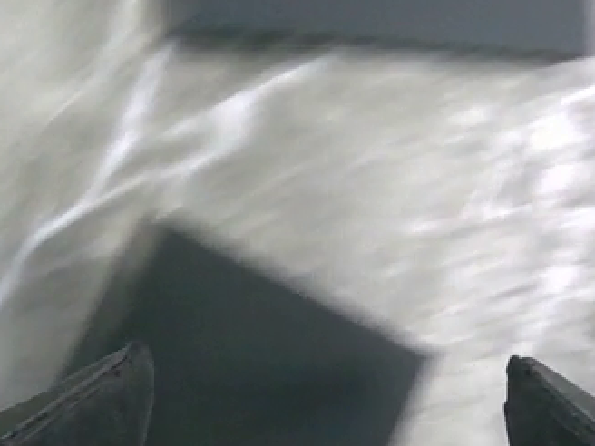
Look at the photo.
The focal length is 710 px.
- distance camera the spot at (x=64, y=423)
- Its depth is about 0.105 meters.
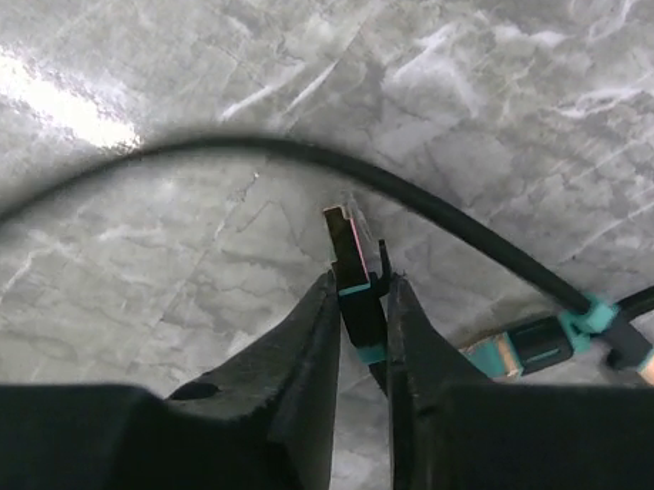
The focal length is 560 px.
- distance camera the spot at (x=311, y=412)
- Its depth is about 0.088 meters.
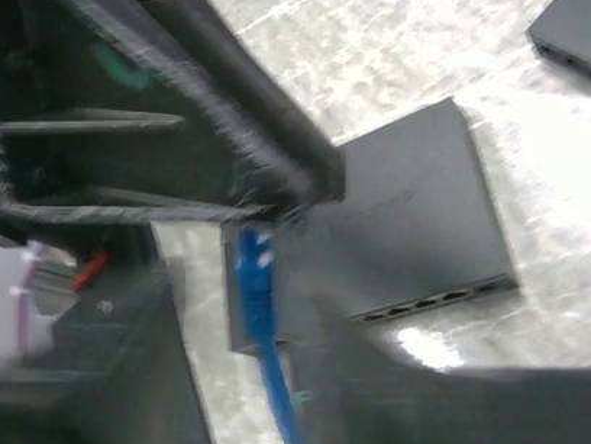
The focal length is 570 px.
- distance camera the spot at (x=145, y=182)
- Its depth is about 0.145 meters.
